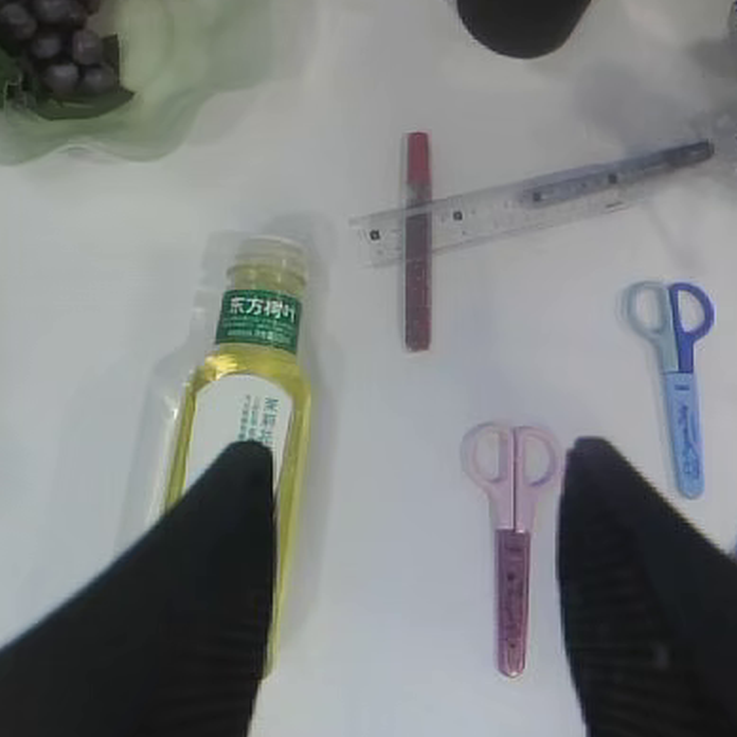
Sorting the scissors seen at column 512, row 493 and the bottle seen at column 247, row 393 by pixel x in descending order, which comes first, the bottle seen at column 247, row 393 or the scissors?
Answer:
the scissors
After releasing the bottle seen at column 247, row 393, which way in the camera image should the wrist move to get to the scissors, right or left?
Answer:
right
